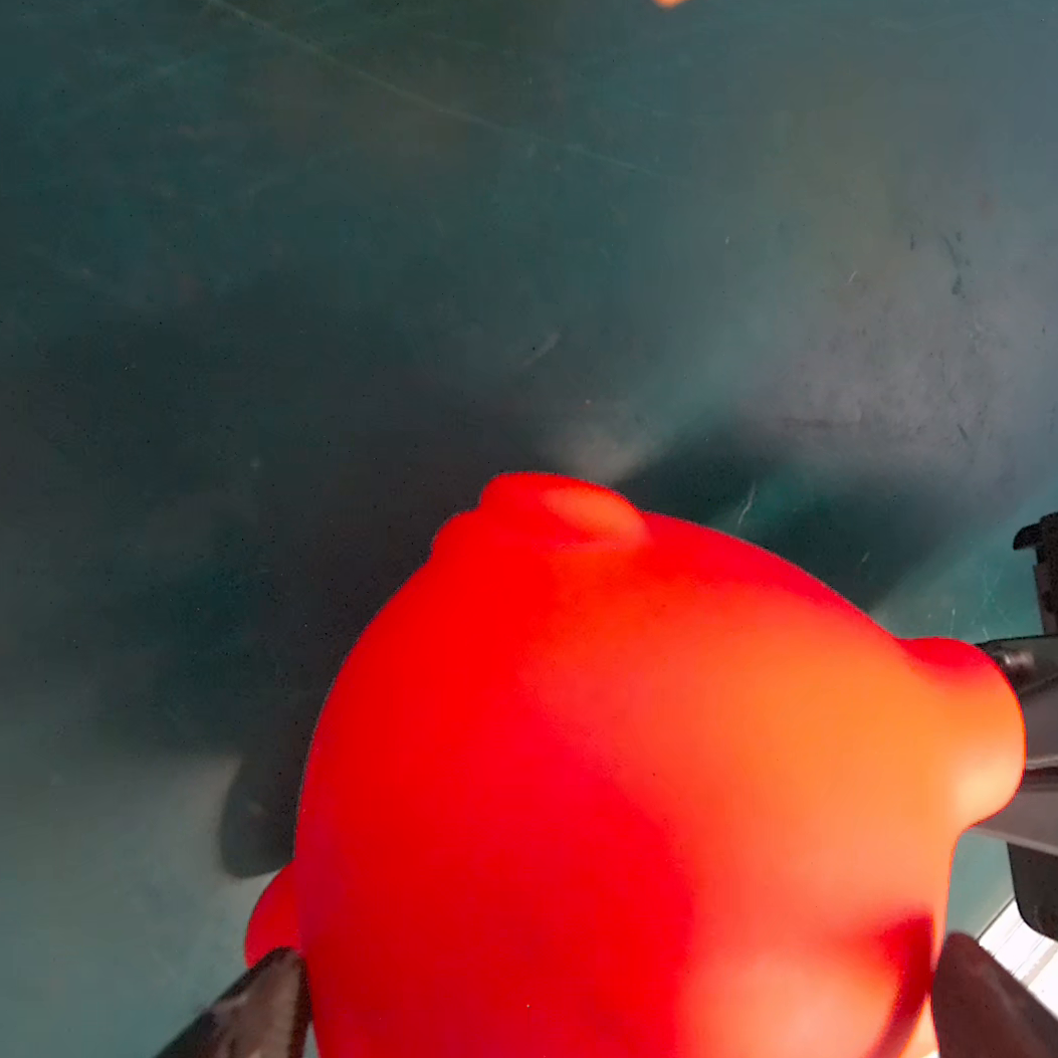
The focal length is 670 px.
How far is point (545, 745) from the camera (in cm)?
8.0
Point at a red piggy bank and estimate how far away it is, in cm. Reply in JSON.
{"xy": [644, 789], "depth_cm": 7.9}
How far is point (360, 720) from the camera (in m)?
0.089
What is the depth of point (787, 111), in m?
0.156
